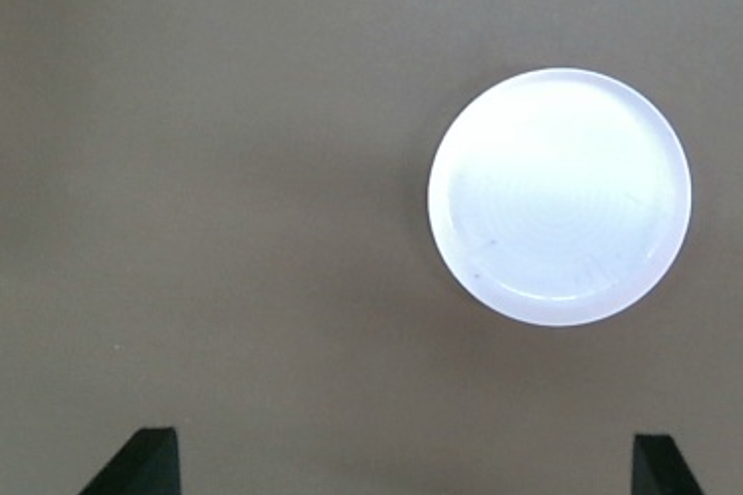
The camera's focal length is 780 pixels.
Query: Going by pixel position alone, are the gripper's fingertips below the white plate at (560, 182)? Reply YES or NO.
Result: YES
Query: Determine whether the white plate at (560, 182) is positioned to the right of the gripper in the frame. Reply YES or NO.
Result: YES
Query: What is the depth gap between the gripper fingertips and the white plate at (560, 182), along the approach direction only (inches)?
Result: 15.6in
